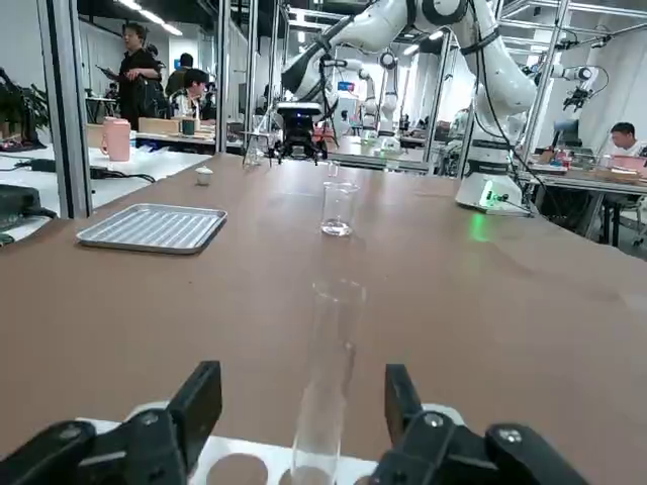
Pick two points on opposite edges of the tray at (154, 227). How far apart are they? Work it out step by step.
True size ~ 20.7 cm
Edges: (98, 223), (215, 233)
Apparent size = sqrt((215 - 98)**2 + (233 - 223)**2) = 117 px
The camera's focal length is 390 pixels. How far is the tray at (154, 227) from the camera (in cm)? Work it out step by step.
Depth = focal length * true size / apparent size = 390 * 20.7 / 117 = 69.0 cm
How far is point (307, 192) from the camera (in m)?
1.197
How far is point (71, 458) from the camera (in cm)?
9.3
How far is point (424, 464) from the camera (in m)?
0.078
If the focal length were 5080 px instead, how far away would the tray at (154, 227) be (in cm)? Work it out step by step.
Depth = focal length * true size / apparent size = 5080 * 20.7 / 117 = 898.8 cm
